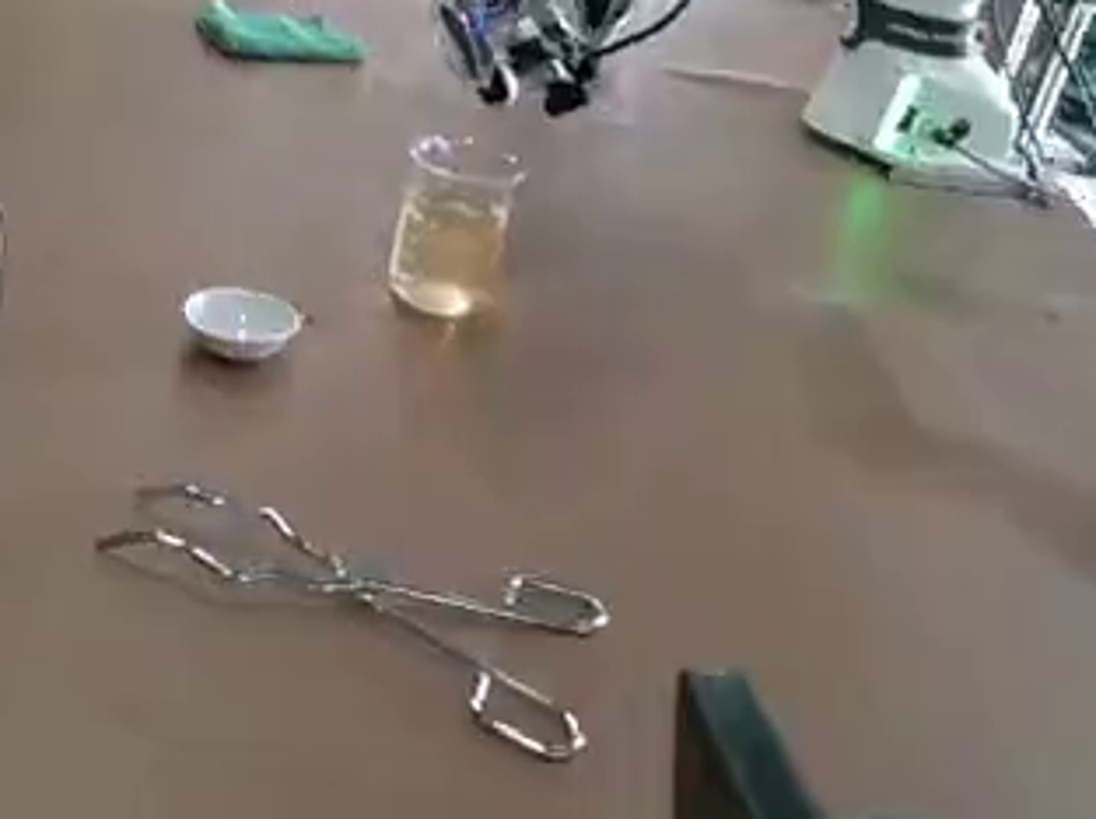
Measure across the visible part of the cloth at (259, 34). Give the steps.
Actual size ≈ 16.5 cm
Opposite edges: (196, 19), (363, 59)
Size in pixels = sqrt((363 - 196)^2 + (59 - 19)^2) = 172 px
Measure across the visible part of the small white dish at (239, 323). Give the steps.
Actual size ≈ 6.4 cm
Opposite edges: (182, 313), (292, 335)
Size in pixels = sqrt((292 - 182)^2 + (335 - 313)^2) = 112 px
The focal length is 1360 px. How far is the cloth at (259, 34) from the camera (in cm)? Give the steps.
Depth = focal length * actual size / size in pixels = 1360 * 16.5 / 172 = 130.5 cm
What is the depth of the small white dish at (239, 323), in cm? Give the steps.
Depth = focal length * actual size / size in pixels = 1360 * 6.4 / 112 = 77.7 cm
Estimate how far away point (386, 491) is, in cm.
69.6
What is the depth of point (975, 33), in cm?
131.0
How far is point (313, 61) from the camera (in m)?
1.30
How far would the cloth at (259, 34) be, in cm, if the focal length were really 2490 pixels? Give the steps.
Depth = focal length * actual size / size in pixels = 2490 * 16.5 / 172 = 238.9 cm
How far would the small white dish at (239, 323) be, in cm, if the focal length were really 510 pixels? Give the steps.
Depth = focal length * actual size / size in pixels = 510 * 6.4 / 112 = 29.1 cm
